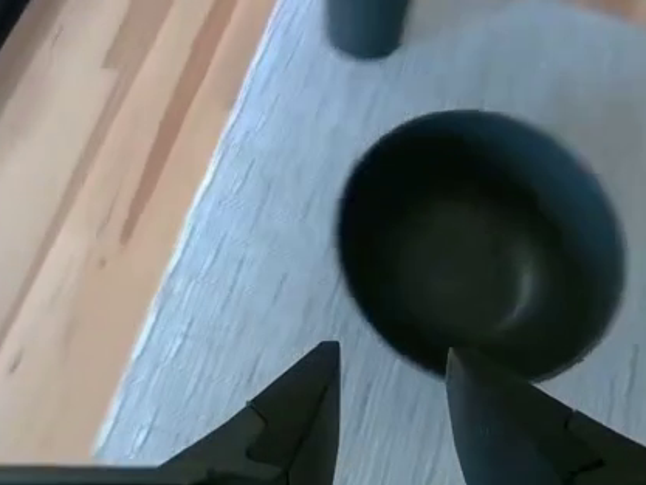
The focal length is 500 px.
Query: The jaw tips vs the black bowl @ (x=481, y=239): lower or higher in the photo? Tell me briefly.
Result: The jaw tips are lower in the photo.
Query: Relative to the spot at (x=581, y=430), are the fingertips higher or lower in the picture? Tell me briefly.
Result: The fingertips are higher in the picture.
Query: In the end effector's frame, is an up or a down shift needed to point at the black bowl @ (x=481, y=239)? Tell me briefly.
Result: It's down.
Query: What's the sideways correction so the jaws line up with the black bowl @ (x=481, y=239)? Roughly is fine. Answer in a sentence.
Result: The lateral shift required before the jaws line up with the black bowl @ (x=481, y=239) is 7 centimetres right.
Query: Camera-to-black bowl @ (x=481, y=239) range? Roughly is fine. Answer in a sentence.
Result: In camera coordinates, the black bowl @ (x=481, y=239) has a depth of 32 centimetres.
